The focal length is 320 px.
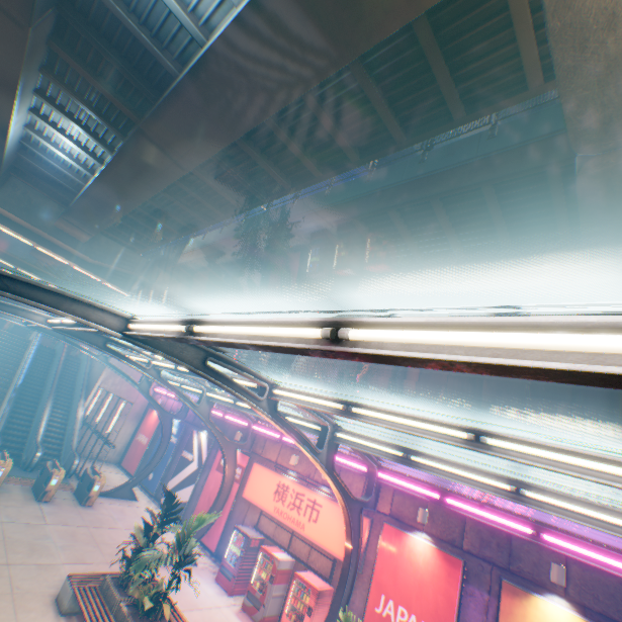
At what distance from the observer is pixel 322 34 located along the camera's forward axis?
6926 millimetres

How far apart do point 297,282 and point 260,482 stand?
1124 centimetres

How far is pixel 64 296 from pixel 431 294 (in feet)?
44.8

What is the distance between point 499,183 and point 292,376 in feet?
131

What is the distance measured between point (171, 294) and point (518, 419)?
31752 mm

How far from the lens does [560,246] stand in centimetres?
1151

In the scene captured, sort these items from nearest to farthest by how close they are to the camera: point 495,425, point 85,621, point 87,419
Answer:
point 85,621 < point 87,419 < point 495,425

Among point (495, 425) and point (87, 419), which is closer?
point (87, 419)

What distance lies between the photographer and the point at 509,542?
913 centimetres

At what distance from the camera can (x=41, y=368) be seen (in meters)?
23.8

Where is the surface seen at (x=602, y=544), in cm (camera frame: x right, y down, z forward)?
(706, 567, 799)

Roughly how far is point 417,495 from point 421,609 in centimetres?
302

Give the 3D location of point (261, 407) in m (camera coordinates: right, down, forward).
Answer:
(-1.20, 2.30, 7.76)

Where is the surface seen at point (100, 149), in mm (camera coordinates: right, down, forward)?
(-10353, -7952, 15715)

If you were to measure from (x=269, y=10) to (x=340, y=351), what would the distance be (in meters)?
8.13

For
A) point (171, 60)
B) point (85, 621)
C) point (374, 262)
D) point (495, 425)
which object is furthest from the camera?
point (495, 425)

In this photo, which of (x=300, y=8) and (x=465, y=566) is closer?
(x=300, y=8)

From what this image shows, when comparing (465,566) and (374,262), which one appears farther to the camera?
(374,262)

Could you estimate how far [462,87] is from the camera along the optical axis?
8526mm

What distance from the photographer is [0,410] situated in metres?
18.9

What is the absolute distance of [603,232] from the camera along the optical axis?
338 inches

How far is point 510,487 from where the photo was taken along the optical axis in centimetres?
647

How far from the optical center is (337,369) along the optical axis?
42.9m
